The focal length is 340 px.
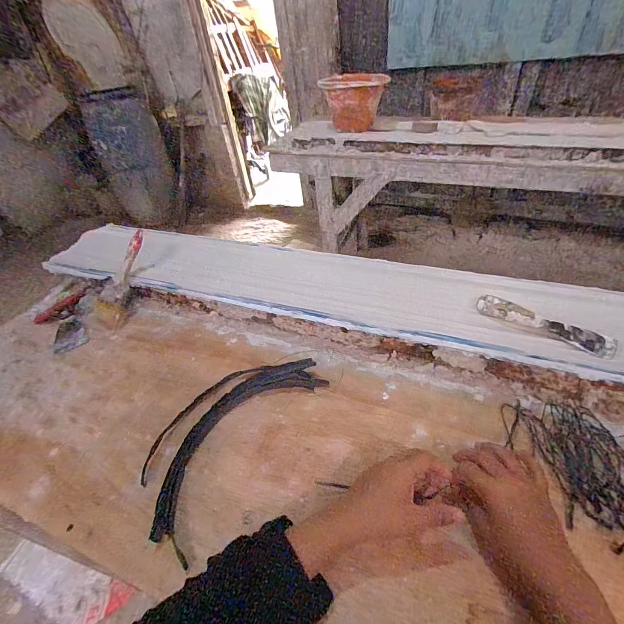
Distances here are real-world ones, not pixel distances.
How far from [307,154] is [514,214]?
1529 mm

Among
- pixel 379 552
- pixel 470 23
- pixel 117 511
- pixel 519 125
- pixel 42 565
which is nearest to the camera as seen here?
pixel 379 552

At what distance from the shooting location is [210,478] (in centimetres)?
42.5

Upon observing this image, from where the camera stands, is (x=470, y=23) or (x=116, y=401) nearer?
(x=116, y=401)

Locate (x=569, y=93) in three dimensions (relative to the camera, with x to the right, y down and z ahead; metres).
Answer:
(1.302, -1.098, 1.718)

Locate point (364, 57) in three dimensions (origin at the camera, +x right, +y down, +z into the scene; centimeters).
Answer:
(29.4, -141.7, 191.9)

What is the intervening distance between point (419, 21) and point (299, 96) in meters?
0.733

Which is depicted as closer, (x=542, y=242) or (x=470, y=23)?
(x=470, y=23)

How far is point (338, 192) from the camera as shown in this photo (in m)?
1.447

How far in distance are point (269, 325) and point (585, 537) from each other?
1.645ft

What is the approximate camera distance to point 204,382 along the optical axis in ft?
1.813

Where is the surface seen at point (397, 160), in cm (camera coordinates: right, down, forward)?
(31.7, -56.3, 126.9)

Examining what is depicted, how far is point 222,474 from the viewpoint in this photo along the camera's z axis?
0.428m

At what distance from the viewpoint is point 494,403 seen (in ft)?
1.540

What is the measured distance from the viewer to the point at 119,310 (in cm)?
68.2

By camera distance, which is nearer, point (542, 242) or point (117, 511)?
point (117, 511)

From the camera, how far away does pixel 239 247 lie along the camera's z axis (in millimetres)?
819

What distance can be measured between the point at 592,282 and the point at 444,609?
92.59 inches

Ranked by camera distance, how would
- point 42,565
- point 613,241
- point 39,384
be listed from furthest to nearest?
point 613,241 → point 42,565 → point 39,384

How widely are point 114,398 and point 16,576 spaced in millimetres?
1022

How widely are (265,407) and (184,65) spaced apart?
8.564 ft

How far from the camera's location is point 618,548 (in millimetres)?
333

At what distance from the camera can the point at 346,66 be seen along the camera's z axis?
75.80 inches
